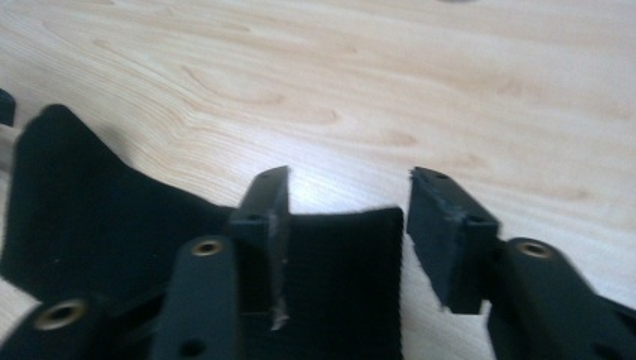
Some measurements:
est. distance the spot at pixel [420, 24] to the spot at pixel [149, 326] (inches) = 10
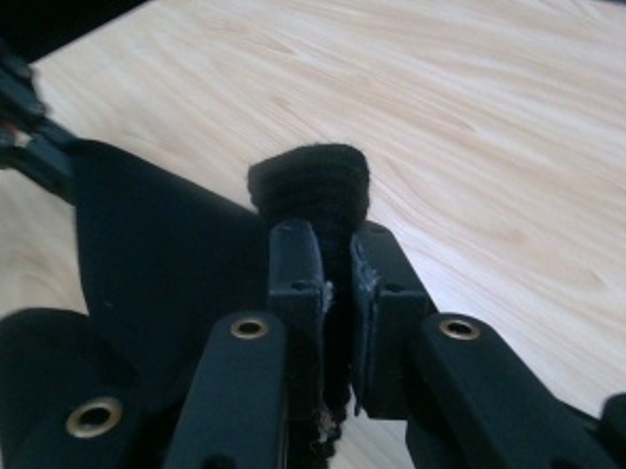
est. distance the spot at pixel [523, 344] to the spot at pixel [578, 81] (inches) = 9
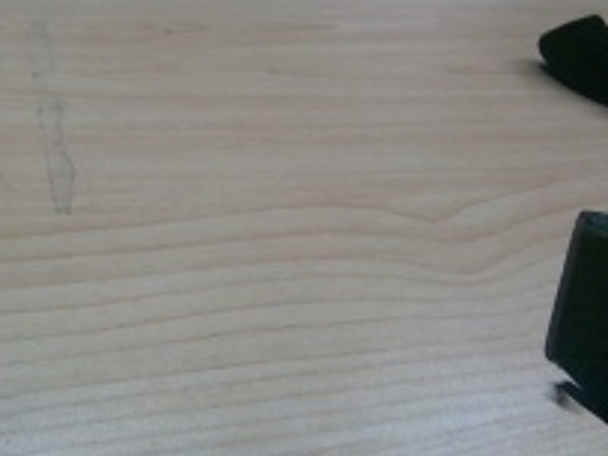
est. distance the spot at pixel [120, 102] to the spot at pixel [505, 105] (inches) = 7
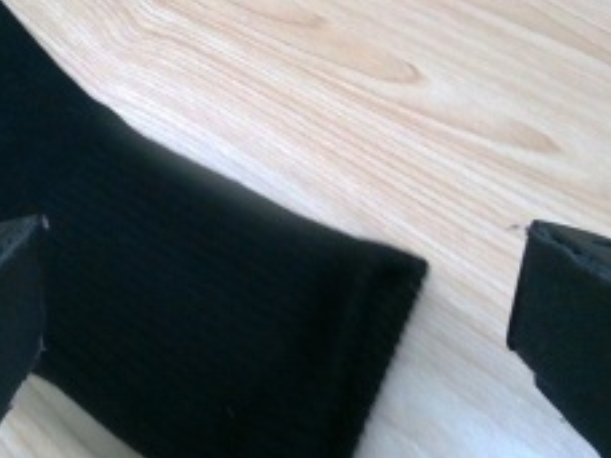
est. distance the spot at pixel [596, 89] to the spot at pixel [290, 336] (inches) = 6
